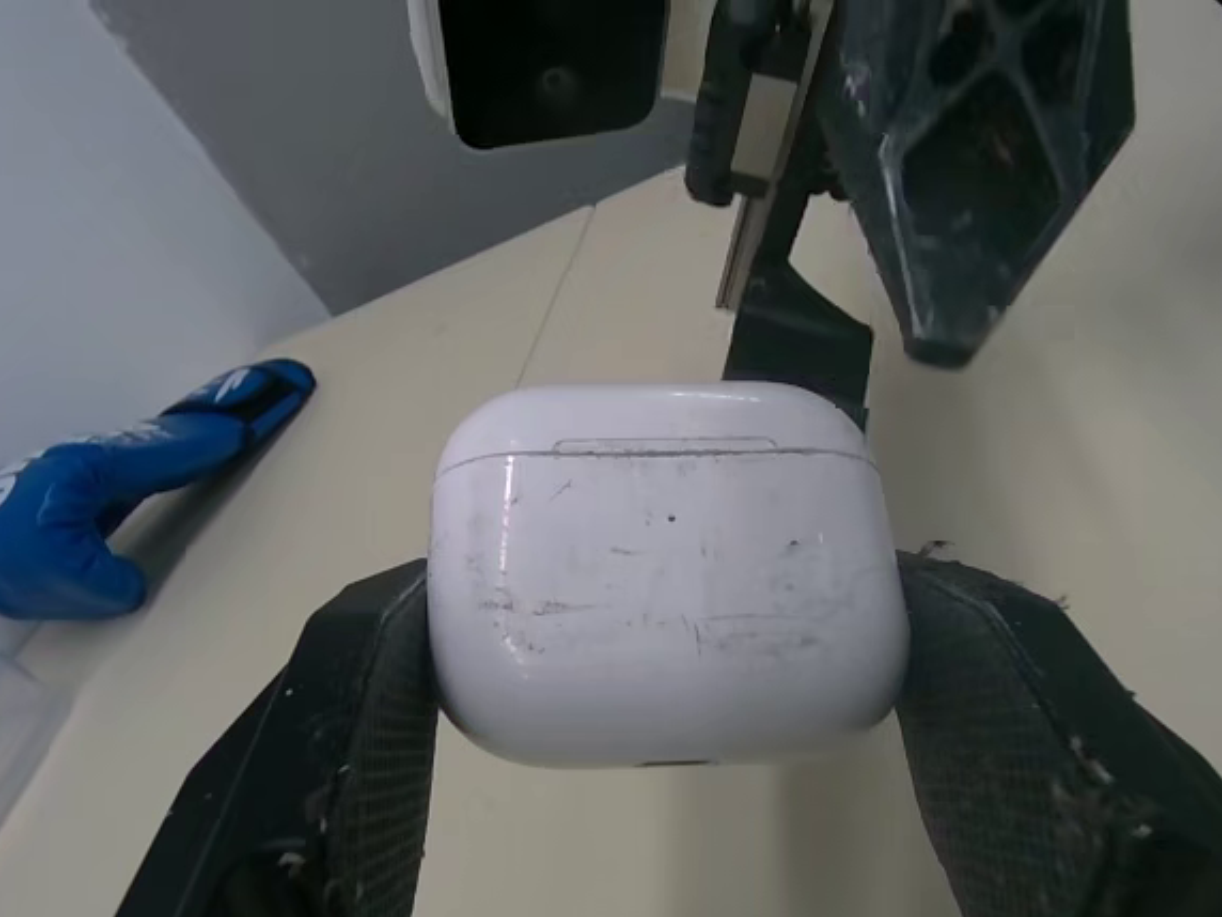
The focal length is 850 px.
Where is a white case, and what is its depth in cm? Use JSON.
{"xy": [665, 580], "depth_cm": 8.4}
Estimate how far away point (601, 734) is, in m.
0.082
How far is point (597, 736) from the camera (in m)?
0.082
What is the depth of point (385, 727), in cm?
7.4
